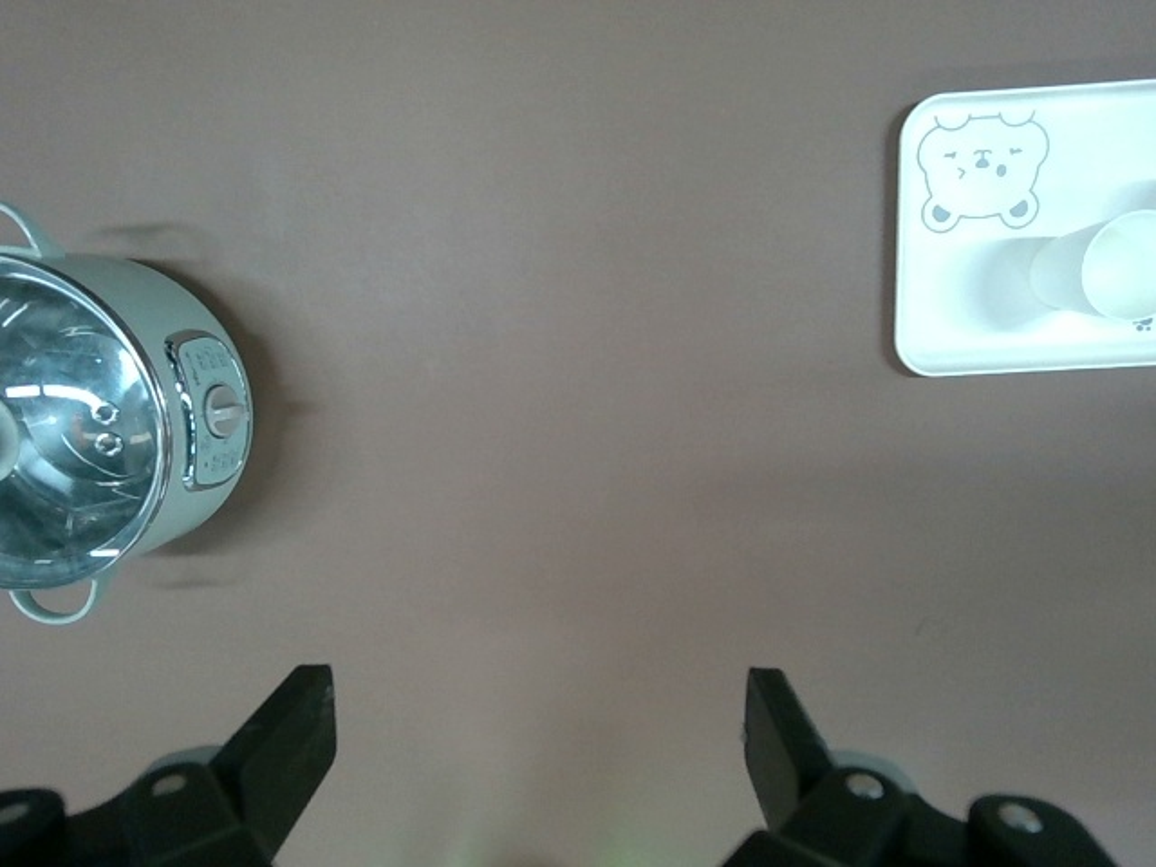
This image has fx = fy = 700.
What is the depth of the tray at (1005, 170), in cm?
55.3
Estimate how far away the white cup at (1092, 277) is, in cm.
49.1
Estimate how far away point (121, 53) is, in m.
0.566
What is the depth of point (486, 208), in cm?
57.9
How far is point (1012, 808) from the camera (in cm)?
9.8
